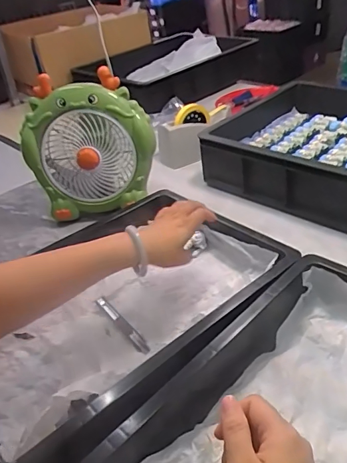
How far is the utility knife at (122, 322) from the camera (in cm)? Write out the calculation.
Edges: (98, 298), (148, 352)
Physical size across the view ≈ 10.2 cm
Size in pixels = √((148 − 98)² + (352 − 298)²) = 74 px
Focal length ≈ 430 px
Depth = focal length × physical size ÷ size in pixels = 430 × 10.2 ÷ 74 = 59.3 cm
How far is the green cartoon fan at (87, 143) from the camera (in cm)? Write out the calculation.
Edges: (101, 66), (101, 213)
Physical size across the view ≈ 29.7 cm
Size in pixels = 213 − 66 = 147 px
Depth = focal length × physical size ÷ size in pixels = 430 × 29.7 ÷ 147 = 86.9 cm
